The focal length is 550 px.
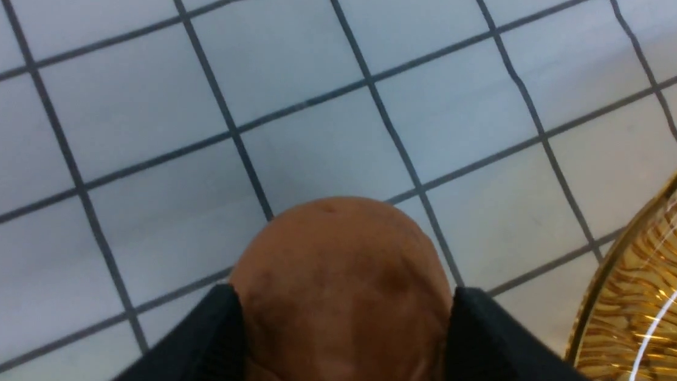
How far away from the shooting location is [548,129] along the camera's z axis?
0.189 m

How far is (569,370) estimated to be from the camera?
8.3cm

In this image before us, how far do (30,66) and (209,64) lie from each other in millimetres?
53

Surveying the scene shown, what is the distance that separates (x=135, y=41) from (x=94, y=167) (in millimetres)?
41

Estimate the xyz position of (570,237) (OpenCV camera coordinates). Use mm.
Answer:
(77, 16, 184)

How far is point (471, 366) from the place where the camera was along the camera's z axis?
10.0 centimetres

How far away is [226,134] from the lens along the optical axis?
0.561 ft

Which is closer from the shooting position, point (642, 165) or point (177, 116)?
point (177, 116)

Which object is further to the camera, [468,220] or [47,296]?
[468,220]

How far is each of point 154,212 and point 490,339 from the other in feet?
0.360

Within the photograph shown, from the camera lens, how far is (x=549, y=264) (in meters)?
0.181

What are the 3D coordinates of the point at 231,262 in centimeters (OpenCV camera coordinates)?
(-3.2, 2.2, 16.6)

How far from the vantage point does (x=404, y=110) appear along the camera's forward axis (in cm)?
18.2

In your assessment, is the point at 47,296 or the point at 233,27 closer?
the point at 47,296

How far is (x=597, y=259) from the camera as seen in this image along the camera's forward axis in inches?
7.28

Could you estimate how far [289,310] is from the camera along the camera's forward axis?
0.349 ft

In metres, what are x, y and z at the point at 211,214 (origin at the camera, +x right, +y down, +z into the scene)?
(-0.039, 0.007, 0.167)

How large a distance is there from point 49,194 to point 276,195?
0.215 ft

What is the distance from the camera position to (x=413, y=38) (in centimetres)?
18.6

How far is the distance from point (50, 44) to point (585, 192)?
7.00 inches

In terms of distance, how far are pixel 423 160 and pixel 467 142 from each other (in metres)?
0.017
